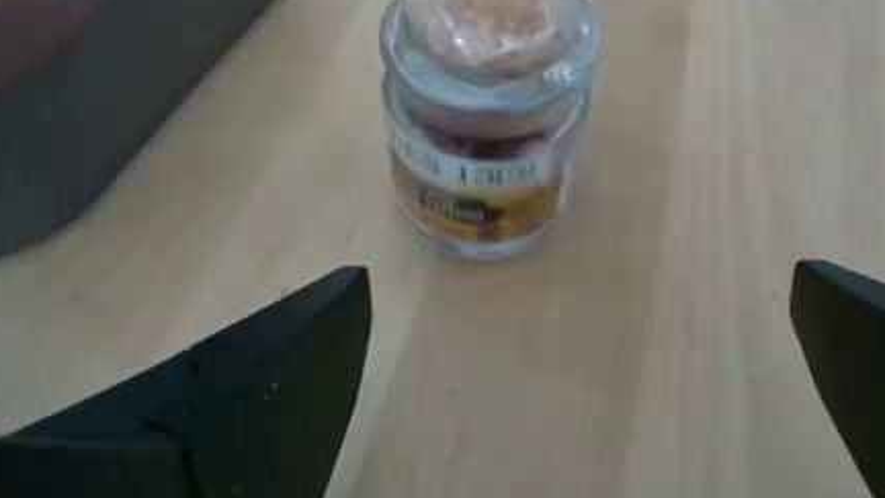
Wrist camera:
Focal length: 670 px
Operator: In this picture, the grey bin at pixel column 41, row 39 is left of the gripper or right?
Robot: left
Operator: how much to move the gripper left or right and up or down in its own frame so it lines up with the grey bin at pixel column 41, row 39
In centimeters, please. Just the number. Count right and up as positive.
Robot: (-9.5, 3.7)
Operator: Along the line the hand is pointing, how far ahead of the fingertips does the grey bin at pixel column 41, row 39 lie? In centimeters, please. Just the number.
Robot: 2.2
